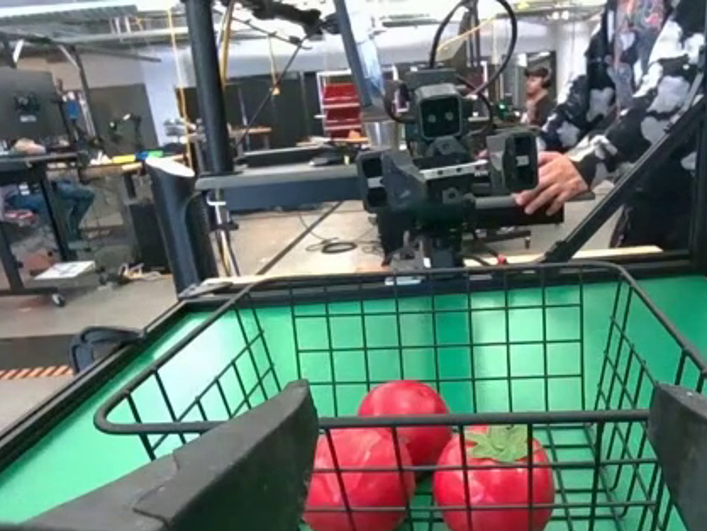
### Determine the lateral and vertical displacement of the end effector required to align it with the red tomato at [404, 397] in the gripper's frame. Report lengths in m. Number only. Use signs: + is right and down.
(-0.033, 0.127)

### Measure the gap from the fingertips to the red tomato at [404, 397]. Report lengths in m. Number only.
0.267

